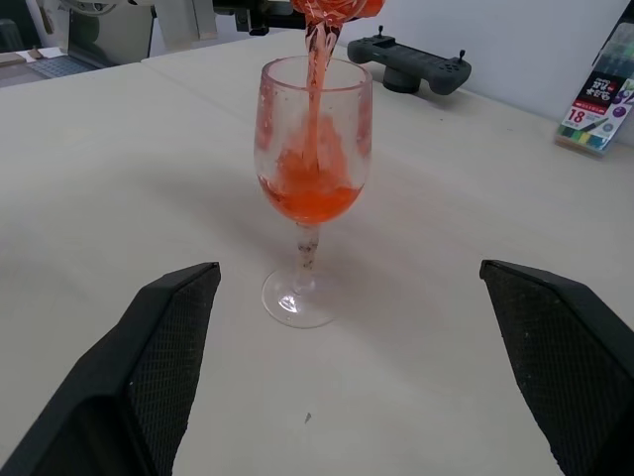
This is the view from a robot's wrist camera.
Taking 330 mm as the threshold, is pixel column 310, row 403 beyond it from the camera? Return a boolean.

False

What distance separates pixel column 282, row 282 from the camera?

Around 31.4 cm

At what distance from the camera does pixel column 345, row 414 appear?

Around 23.5 cm

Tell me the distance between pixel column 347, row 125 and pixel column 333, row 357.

Around 15.3 cm

